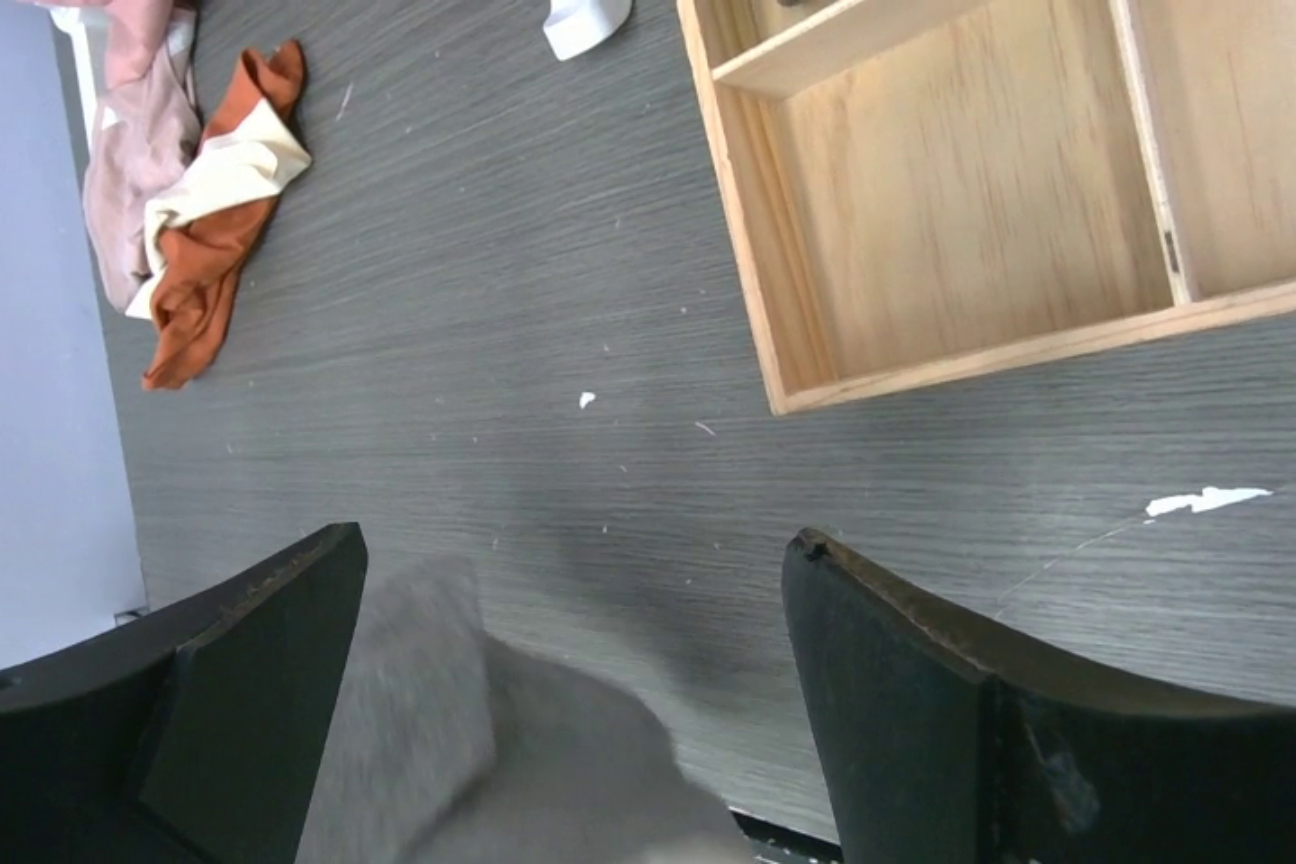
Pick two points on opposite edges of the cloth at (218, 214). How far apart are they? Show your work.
Physical size: about 6.7 cm
Opposite edges: (166, 189), (259, 234)
Apparent size = sqrt((259 - 166)^2 + (234 - 189)^2) = 103 px
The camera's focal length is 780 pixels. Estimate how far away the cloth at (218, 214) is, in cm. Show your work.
Distance from the camera = focal length * physical size / apparent size = 780 * 6.7 / 103 = 50.7 cm
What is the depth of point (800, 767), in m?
0.327
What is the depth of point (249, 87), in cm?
46.4
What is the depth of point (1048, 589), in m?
0.257
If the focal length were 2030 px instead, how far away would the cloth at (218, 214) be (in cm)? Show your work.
Distance from the camera = focal length * physical size / apparent size = 2030 * 6.7 / 103 = 132.0 cm
